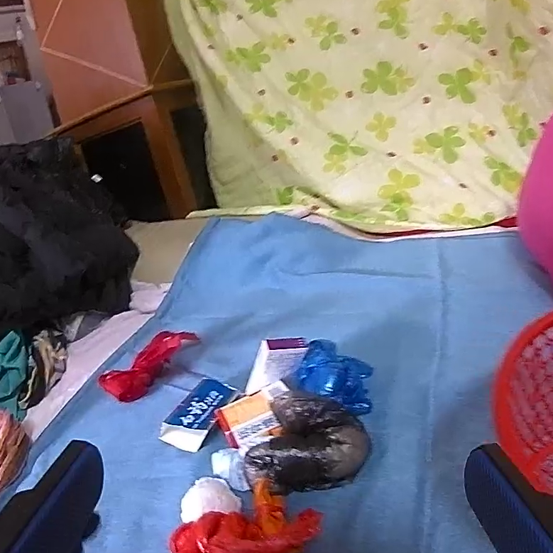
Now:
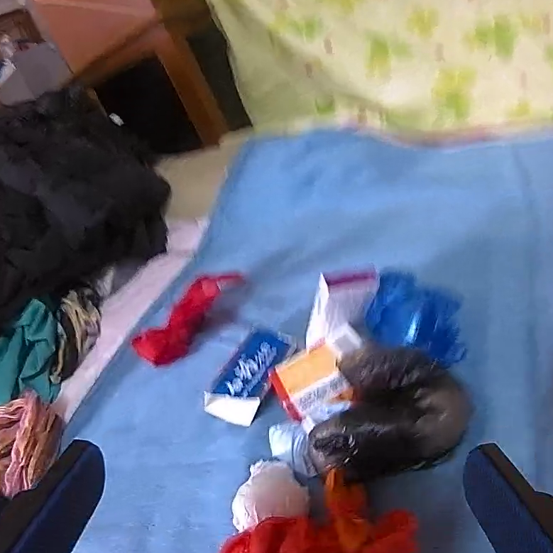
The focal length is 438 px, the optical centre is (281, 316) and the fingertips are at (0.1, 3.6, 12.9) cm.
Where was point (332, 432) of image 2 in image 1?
[262, 453]
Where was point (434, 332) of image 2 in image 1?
[346, 388]
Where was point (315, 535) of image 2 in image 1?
[244, 526]
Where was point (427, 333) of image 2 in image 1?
[340, 388]
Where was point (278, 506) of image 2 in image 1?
[217, 505]
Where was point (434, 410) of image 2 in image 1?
[340, 443]
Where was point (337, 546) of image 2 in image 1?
[261, 534]
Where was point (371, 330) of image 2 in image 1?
[297, 383]
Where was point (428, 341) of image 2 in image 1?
[340, 393]
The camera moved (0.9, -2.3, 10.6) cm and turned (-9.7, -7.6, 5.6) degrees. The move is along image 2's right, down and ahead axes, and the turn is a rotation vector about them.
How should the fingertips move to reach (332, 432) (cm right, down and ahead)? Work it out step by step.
Same point in image 1: (262, 453)
Lens distortion: small
Without the rotation = (262, 453) rotated by (9.7, 7.6, -5.6) degrees = (329, 374)
Disparity in y = 374 − 432 = -58 px
Pixels from centre = 374 − 316 = 58 px
Depth = (focal length × move down − pixels from centre × move ahead) / disparity = (438 × (-2.3) − 58 × 10.6) / (-58) = (-1007.4 − 614.8) / (-58) = -1622.2 / (-58) = 28.0 cm
Right of the camera ≈ 3.4 cm
Down from the camera ≈ 7.6 cm
Offset = (right, down, depth) − fingertips = (3.4, 7.6, 28.0) − (0.1, 3.6, 12.9) = (3.3, 4.0, 15.1) cm
Between the fingers? no
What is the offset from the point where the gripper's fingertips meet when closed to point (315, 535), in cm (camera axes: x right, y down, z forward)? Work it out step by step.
Same point in image 1: (244, 526)
Lens distortion: noticeable, but triangulation still works here
Without the rotation = (244, 526) rotated by (9.7, 7.6, -5.6) degrees = (319, 441)
Disparity in y = 441 − 535 = -94 px
Pixels from centre = 441 − 316 = 125 px
Depth = (focal length × move down − pixels from centre × move ahead) / disparity = (438 × (-2.3) − 125 × 10.6) / (-94) = (-1007.4 − 1325) / (-94) = -2332.4 / (-94) = 24.8 cm
Right of the camera ≈ 2.1 cm
Down from the camera ≈ 13.7 cm
Offset = (right, down, depth) − fingertips = (2.1, 13.7, 24.8) − (0.1, 3.6, 12.9) = (2.0, 10.1, 11.9) cm
Between the fingers? no
